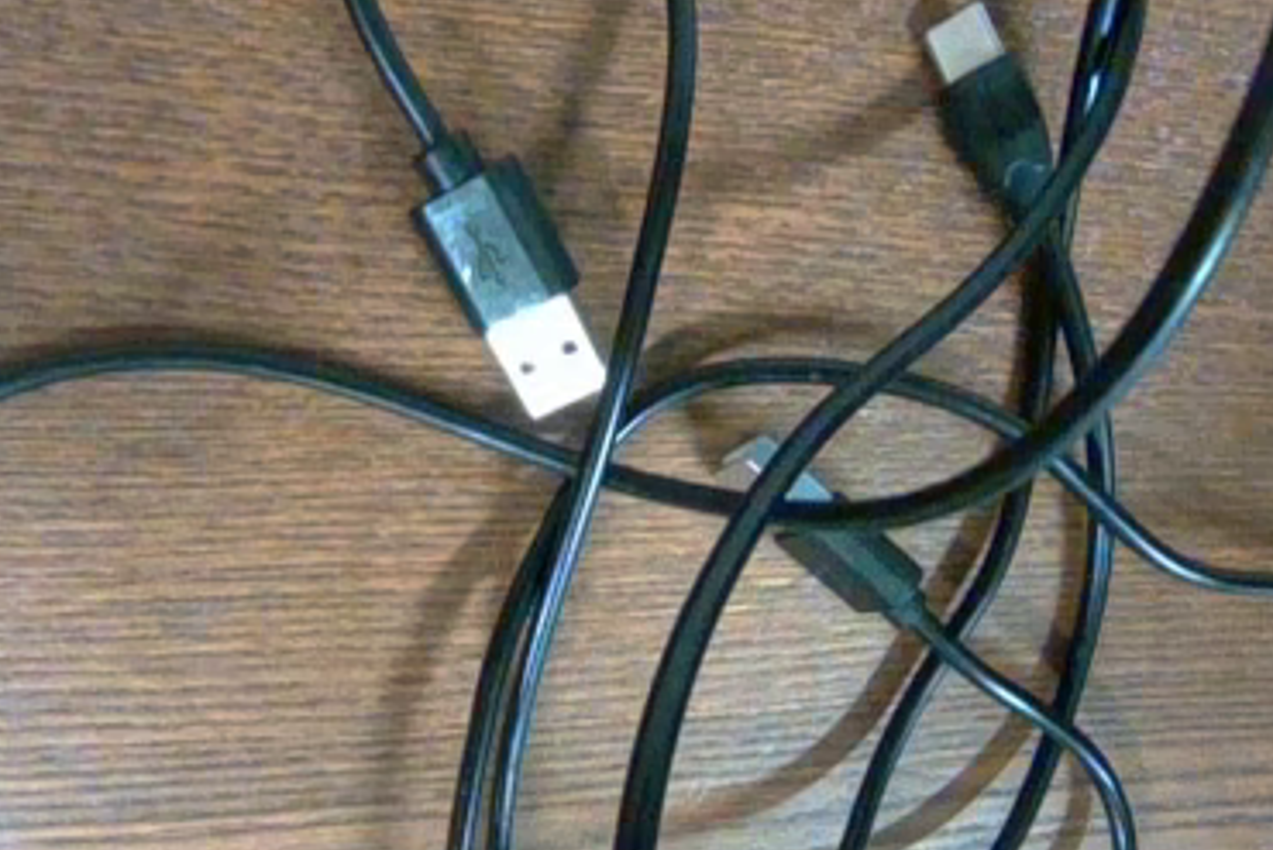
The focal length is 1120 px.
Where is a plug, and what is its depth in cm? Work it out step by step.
Location: (483, 218)
Edges: (441, 143), (579, 400)
Span in the image = √((579 − 441)² + (400 − 143)²) = 292 px
Real span ≈ 3.6 cm
Depth = focal length × real span ÷ span in the image = 1120 × 3.6 ÷ 292 = 13.8 cm
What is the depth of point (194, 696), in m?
0.15
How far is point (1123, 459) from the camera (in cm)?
16.4
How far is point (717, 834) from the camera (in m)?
0.16
